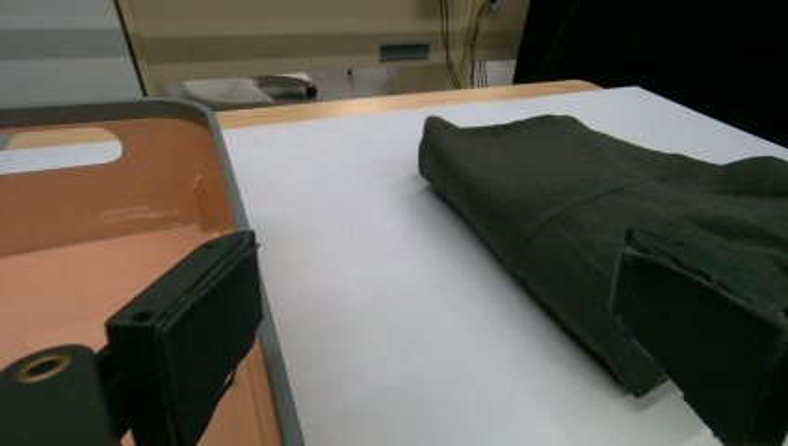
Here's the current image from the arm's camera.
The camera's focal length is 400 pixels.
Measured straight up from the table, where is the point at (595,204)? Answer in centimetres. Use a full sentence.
Measured up from the table, the point at (595,204) is at 4.9cm.
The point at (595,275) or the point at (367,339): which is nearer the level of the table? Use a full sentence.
Of the point at (595,275) and the point at (367,339), the point at (367,339) is lower.
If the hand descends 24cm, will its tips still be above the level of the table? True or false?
false
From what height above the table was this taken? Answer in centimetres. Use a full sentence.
The camera is 18.5cm above the table.
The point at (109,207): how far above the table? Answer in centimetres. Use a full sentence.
Relative to the table, the height of the point at (109,207) is 2.4cm.
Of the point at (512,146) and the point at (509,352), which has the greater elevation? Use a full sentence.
Of the point at (512,146) and the point at (509,352), the point at (512,146) is higher.
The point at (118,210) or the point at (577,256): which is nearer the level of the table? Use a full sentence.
The one that's lower is the point at (118,210).
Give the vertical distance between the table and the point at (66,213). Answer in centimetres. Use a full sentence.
Relative to the table, the height of the point at (66,213) is 2.4cm.
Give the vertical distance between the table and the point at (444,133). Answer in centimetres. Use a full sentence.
Measured up from the table, the point at (444,133) is at 4.9cm.
